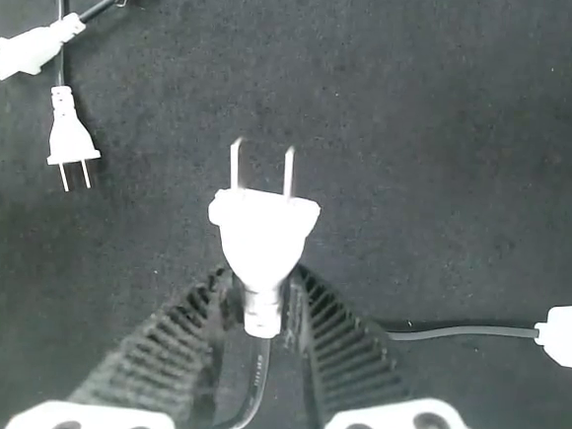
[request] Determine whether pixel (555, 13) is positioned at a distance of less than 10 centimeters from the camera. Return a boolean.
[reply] false
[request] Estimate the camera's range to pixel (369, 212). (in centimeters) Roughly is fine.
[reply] 23
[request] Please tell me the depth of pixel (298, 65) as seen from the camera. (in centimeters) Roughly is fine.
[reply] 22
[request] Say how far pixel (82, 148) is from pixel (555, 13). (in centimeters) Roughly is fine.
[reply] 24
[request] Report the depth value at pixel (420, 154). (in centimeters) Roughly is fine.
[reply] 23
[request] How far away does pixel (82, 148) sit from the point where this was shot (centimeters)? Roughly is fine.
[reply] 23
